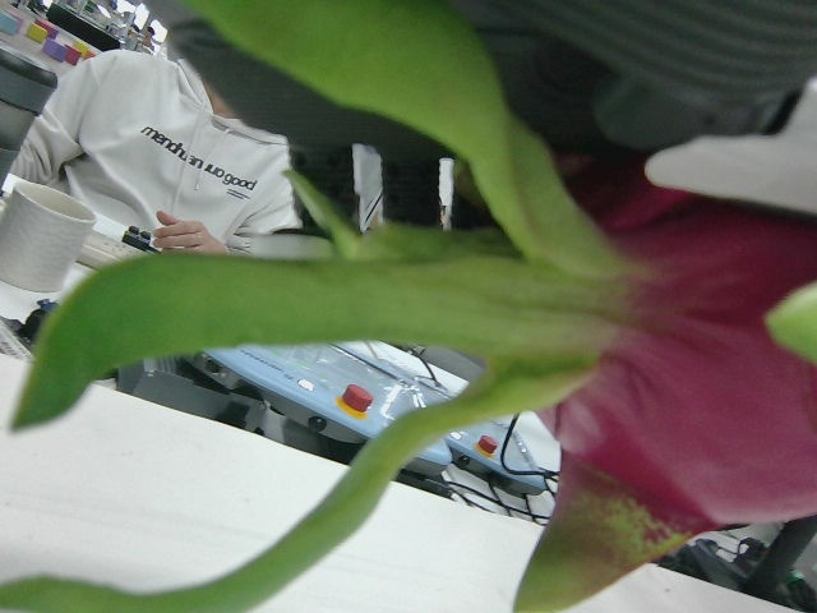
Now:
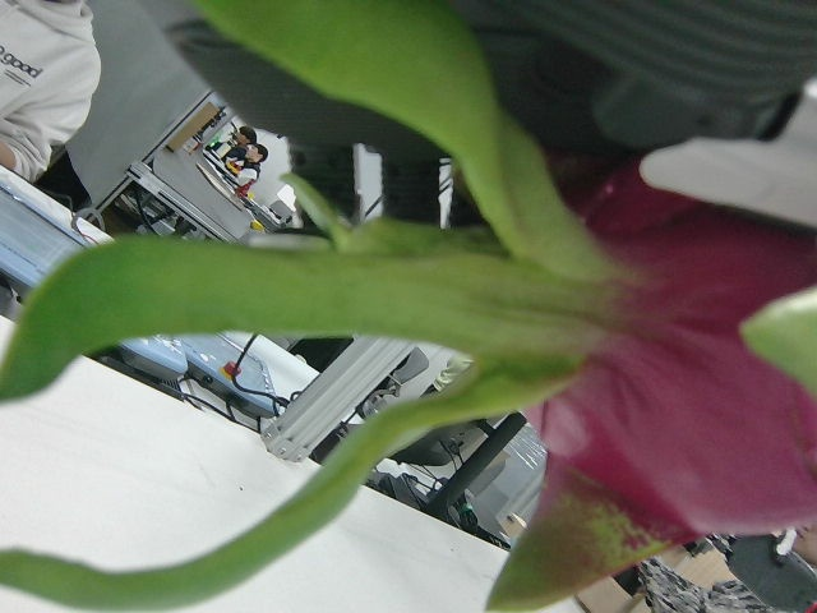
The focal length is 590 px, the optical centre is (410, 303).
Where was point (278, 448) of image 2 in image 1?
hidden
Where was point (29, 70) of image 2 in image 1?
[247, 184]
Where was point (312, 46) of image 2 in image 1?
moved
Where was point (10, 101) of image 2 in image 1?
[236, 217]
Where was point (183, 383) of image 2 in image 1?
[443, 471]
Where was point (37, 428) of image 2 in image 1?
[318, 576]
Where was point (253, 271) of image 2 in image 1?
moved
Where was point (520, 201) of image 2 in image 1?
moved
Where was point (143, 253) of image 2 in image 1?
moved
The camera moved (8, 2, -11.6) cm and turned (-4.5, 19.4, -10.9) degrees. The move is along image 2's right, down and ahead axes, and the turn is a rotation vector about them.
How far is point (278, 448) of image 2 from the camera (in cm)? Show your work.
In image 1: hidden, so can't triangulate
Depth by eye ≈ 75.2 cm
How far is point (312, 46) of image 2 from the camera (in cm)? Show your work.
In image 1: it moved, so can't triangulate
Depth by eye ≈ 7.4 cm
